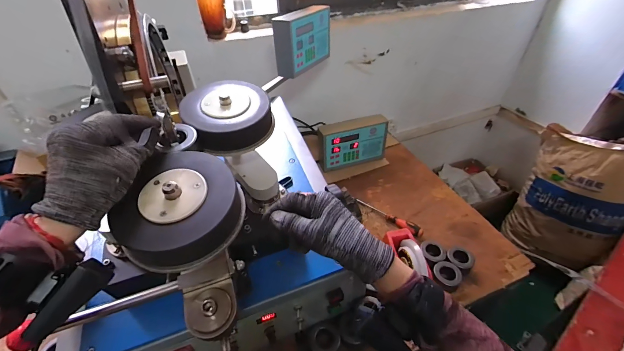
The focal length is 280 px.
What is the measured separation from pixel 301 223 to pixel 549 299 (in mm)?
1508

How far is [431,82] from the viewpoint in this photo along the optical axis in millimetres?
1293

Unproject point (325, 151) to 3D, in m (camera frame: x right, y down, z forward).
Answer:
(0.042, -0.076, 0.904)

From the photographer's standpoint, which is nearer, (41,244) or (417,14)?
(41,244)

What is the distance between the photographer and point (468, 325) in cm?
27.4

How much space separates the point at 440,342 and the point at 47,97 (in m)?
1.05

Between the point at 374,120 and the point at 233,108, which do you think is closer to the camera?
the point at 233,108

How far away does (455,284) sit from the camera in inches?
24.76

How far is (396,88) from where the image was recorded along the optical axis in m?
1.28

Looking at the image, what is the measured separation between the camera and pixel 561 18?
119.0 centimetres

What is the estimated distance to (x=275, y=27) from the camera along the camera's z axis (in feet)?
2.42

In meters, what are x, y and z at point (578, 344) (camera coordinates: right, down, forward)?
(0.500, 0.317, 0.530)

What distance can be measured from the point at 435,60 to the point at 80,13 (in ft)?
4.30

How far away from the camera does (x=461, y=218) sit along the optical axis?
794 millimetres

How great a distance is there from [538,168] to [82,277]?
58.55 inches

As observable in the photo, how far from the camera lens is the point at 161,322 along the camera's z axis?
42.7 centimetres

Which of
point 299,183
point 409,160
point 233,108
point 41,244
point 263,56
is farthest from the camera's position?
point 409,160

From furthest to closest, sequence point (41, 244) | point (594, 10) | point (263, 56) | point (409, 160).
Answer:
1. point (594, 10)
2. point (409, 160)
3. point (263, 56)
4. point (41, 244)

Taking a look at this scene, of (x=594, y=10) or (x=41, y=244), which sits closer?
(x=41, y=244)

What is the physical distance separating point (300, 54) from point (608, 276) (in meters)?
1.00

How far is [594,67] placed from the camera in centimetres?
107.6

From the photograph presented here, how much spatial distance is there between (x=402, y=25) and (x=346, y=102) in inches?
13.30

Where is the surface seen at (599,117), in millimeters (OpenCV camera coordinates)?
(1161, -236, 1143)
